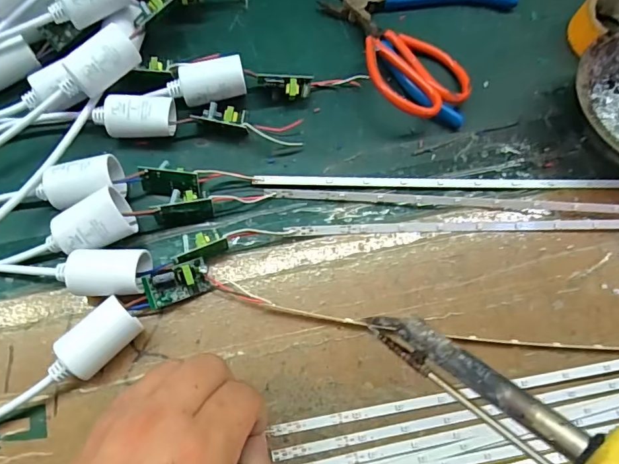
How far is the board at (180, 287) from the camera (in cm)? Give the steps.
Edge pixels: (144, 294), (207, 271)
True size: about 4.0 cm
Size in pixels = sqrt((207 - 144)^2 + (294 - 271)^2) = 67 px
Focal length: about 460 px
Distance from the camera = focal length * true size / size in pixels = 460 * 4.0 / 67 = 27.5 cm
